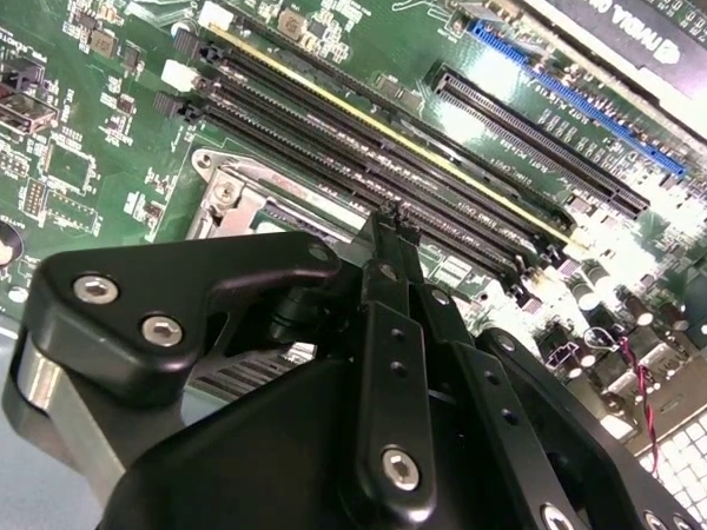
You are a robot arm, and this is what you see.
nearest to cam (the spot at (691, 110)|the spot at (397, 227)):
the spot at (691, 110)
the spot at (357, 360) or the spot at (265, 66) in front:
the spot at (357, 360)
depth to the spot at (259, 254):
10.0 centimeters
farther from lens, the spot at (54, 145) or the spot at (250, 425):
the spot at (54, 145)
the spot at (691, 110) to the spot at (259, 254) dist:
9.2 centimeters
